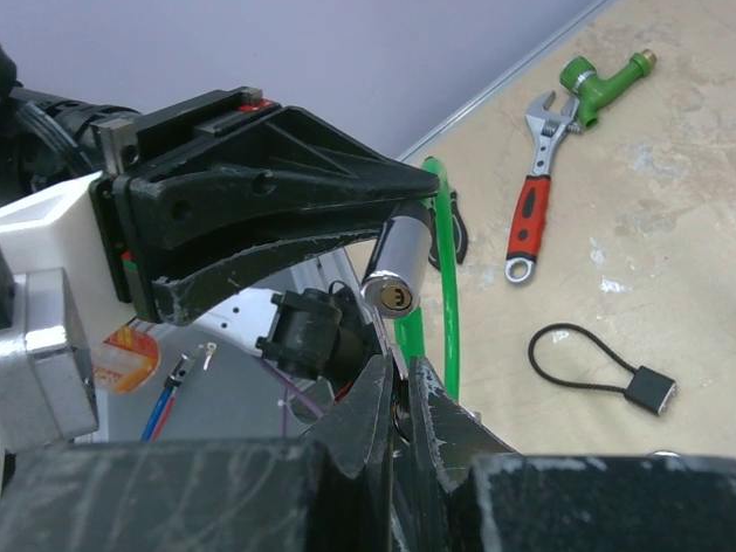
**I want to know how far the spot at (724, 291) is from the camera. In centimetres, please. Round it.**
43 cm.

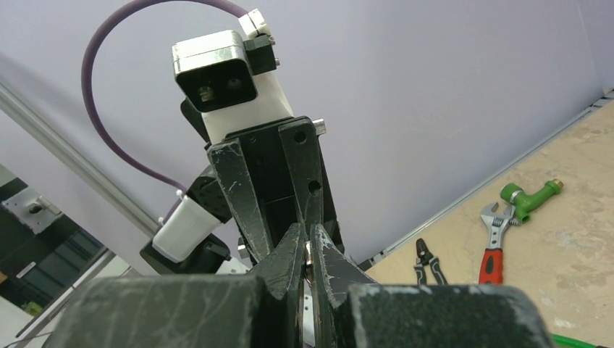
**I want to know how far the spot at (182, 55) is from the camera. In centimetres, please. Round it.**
17 cm.

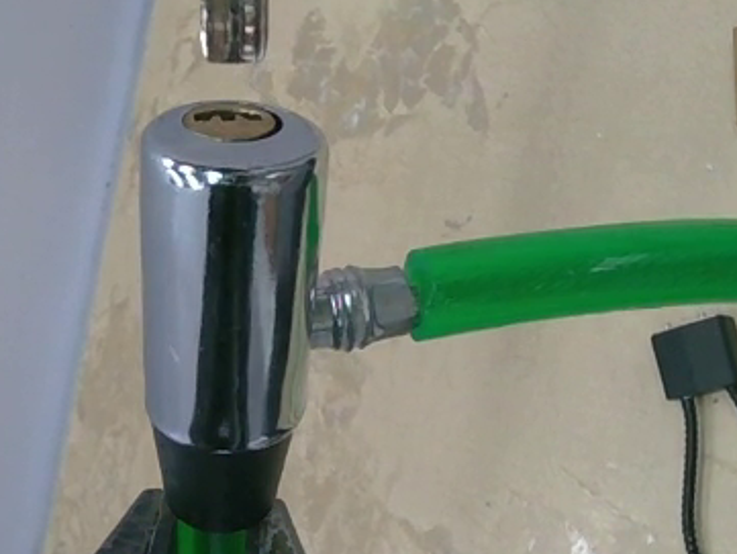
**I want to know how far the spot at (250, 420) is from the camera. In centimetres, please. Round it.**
11 cm.

